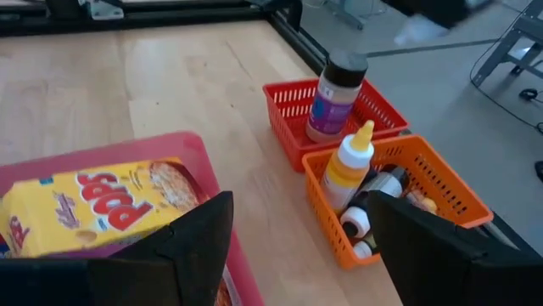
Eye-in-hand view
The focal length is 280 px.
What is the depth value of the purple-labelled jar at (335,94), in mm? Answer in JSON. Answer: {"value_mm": 300}
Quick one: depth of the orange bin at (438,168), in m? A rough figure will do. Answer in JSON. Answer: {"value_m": 0.29}
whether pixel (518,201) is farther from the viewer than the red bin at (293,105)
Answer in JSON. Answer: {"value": true}
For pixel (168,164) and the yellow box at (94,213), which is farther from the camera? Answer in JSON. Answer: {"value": "pixel (168,164)"}
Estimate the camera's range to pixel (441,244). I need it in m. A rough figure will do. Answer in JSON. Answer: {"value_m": 0.07}
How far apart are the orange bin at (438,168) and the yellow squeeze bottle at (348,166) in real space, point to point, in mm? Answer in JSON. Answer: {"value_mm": 130}
